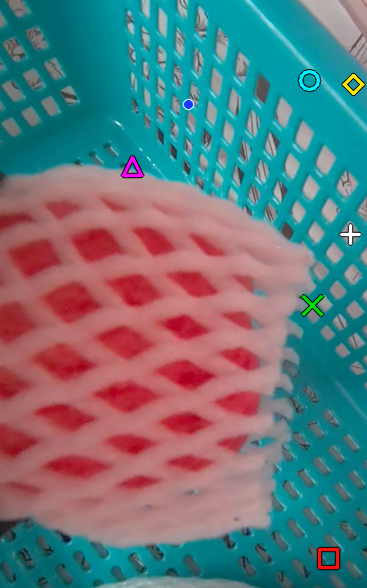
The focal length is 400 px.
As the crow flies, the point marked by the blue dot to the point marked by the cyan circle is 7.0 centimetres.
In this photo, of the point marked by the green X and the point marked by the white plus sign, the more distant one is the point marked by the green X.
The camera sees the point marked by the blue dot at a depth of 18.1 centimetres.
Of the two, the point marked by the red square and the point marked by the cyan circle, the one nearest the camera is the point marked by the cyan circle.
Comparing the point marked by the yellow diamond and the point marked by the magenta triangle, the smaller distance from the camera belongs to the point marked by the yellow diamond.
